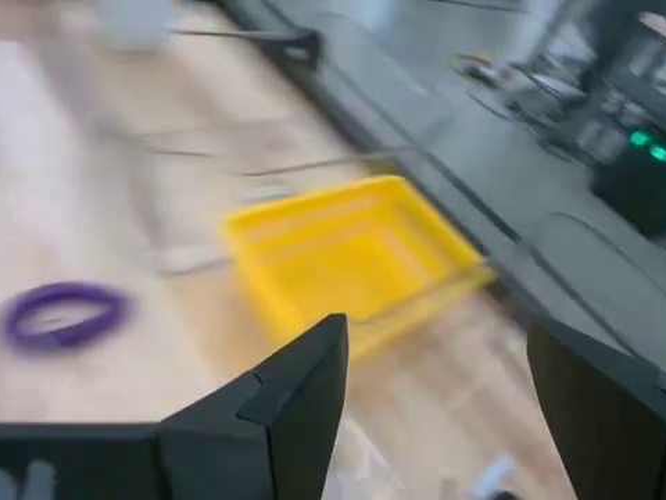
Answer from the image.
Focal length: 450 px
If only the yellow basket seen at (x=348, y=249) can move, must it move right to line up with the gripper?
yes
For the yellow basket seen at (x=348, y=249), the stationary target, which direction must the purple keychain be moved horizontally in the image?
right
